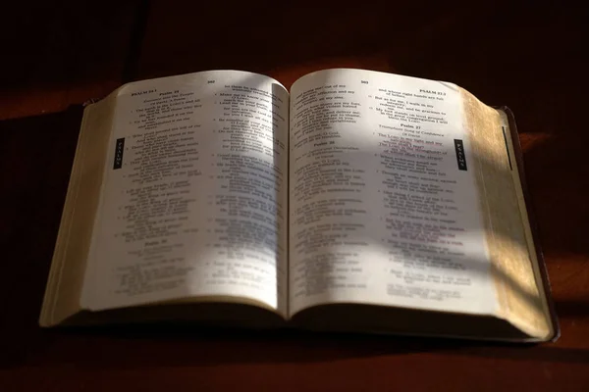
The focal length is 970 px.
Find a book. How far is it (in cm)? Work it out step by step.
Position in the image: (298, 210)
Edge pixels: (67, 198), (530, 218)
Span in pixels = √((530 − 67)² + (218 − 198)²) = 463 px
Real span ≈ 28.0 cm
Depth = focal length × real span ÷ span in pixels = 970 × 28.0 ÷ 463 = 58.7 cm
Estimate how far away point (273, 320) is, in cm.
57.1
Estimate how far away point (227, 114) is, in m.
0.612
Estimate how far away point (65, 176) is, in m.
0.636
